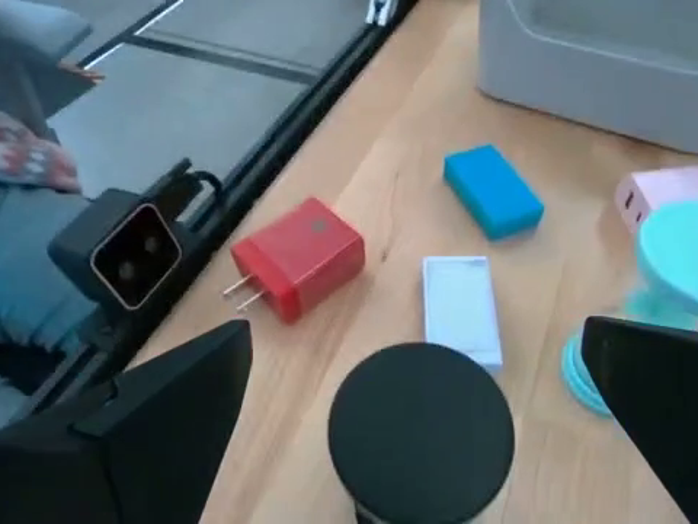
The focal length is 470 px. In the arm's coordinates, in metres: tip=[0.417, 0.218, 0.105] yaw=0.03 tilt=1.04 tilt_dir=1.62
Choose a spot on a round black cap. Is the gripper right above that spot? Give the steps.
Round black cap: at (420, 422)
Spot straight below the gripper: (421, 374)
Offset right in the image ≈ -0.001 m
Offset up in the image ≈ -0.013 m
Image right, in the arm's axes = (cos(yaw), sin(yaw)) = (cos(0.03), sin(0.03)) = (1.000, 0.030)
Image up, in the arm's axes = (-sin(yaw), cos(yaw)) = (-0.030, 1.000)
Move = offset right × image right + offset up × image up = -0.001 × (1.000, 0.030) + (-0.013) × (-0.030, 1.000) = (-0.001, -0.013) m
New position = tip + move = (0.417, 0.218) + (-0.001, -0.013) = (0.416, 0.205) m
Length of the move = √((-0.001)² + (-0.013)²) = 0.013 m
Lined up (within 0.02 m)? 0.013 < 0.02, so yes
